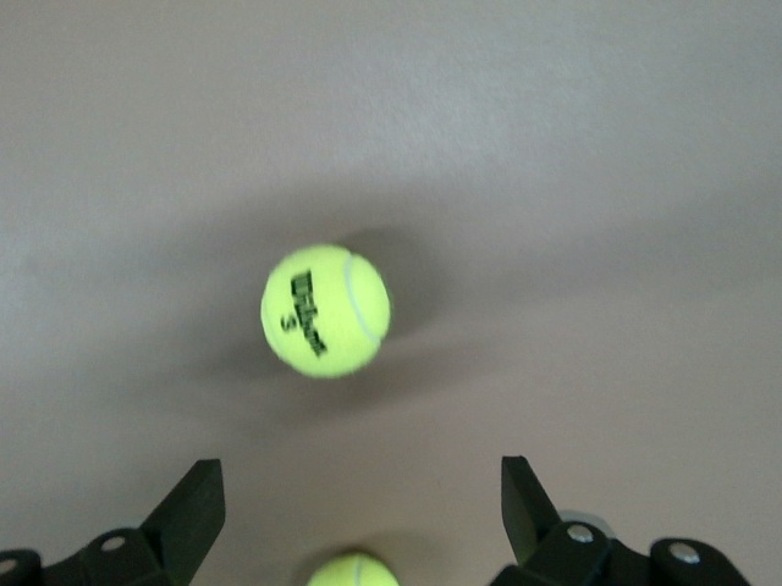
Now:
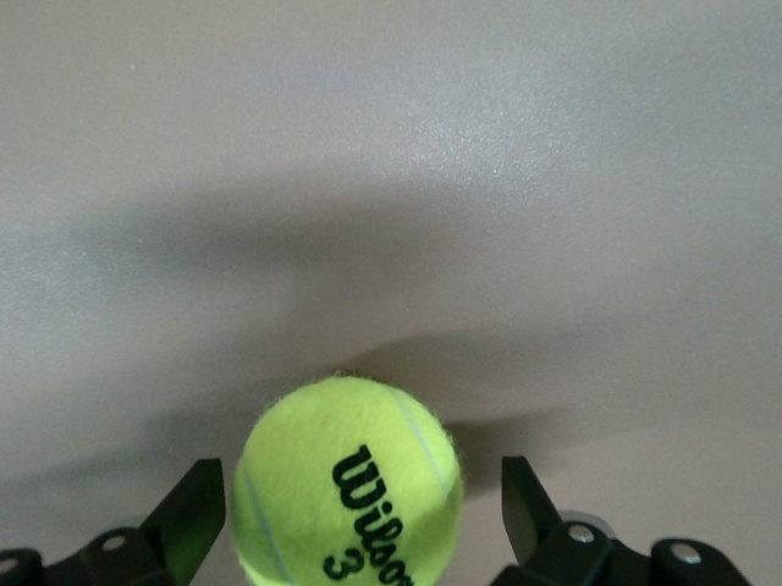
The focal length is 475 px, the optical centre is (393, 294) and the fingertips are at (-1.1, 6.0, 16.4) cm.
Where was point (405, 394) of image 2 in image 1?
[358, 251]
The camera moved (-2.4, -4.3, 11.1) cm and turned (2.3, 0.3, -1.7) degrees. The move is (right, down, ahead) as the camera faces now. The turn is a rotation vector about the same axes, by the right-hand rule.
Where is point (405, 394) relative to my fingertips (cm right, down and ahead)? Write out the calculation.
Match in image 1: (358, 251)
Lens distortion: small
With the camera's turn undone = (358, 251) rotated by (-2.3, -0.3, 1.7) degrees = (357, 269)
Shift in y = 269 − 394 = -125 px
Pixels from centre = 269 − 294 = -25 px
Depth = (focal length × move down − pixels from centre × move ahead) ÷ shift = (475 × (-4.3) − (-25) × 11.1) ÷ (-125) = (-2042.5 − (-277.5)) ÷ (-125) = -1765 ÷ (-125) = 14.1 cm
Right of the camera = (x − centre x) × depth ÷ focal length = (405 − 393) × 14.1 ÷ 475 = 0.4 cm
Down from the camera = (y − centre y) × depth ÷ focal length = (394 − 294) × 14.1 ÷ 475 = 3.0 cm
Offset = (right, down, depth) − fingertips = (0.4, 3.0, 14.1) − (-1.1, 6.0, 16.4) = (1.5, -3.0, -2.3) cm
Is that point where the fingertips would close? no
